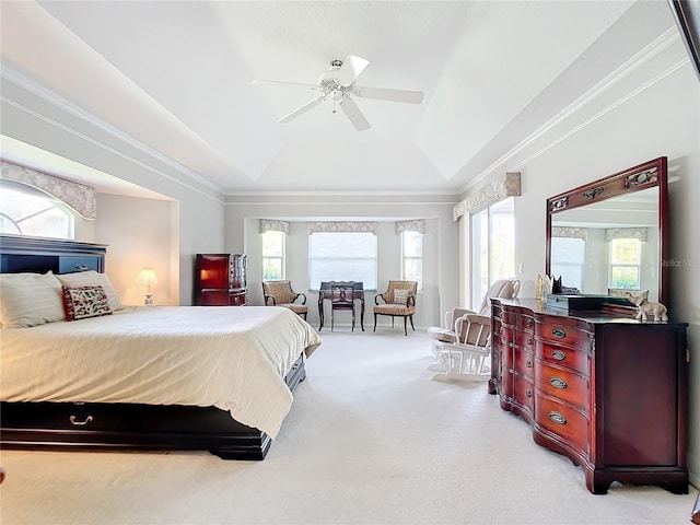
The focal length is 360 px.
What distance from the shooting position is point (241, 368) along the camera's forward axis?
7.57 feet

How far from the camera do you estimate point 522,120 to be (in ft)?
11.1

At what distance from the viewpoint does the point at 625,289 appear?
94.7 inches

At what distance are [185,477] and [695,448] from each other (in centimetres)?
286

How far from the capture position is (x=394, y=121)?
4.75 m

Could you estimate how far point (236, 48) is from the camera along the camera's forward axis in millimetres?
3125

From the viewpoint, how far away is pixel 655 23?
202 centimetres

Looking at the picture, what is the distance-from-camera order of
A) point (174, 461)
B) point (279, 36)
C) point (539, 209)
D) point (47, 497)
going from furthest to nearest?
point (539, 209)
point (279, 36)
point (174, 461)
point (47, 497)

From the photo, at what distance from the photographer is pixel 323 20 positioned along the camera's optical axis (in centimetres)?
271

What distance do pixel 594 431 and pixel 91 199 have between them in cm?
521

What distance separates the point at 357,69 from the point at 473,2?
906 millimetres

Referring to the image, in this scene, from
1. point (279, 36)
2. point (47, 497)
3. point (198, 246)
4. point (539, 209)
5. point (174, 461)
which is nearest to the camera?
point (47, 497)

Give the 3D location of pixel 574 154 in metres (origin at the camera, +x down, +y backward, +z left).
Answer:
(-0.92, -3.08, -1.91)

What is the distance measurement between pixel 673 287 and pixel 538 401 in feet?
3.51

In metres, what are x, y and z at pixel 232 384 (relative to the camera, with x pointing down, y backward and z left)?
(0.77, -2.29, 0.75)

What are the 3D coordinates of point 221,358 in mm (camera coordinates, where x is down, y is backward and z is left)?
(613, -2316, 823)

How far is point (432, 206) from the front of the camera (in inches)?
264

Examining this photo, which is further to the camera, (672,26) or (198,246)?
(198,246)

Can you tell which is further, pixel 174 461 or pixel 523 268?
pixel 523 268

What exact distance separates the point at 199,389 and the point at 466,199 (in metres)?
4.81

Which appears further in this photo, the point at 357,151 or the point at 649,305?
the point at 357,151

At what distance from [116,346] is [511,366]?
117 inches

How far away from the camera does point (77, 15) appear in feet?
7.20
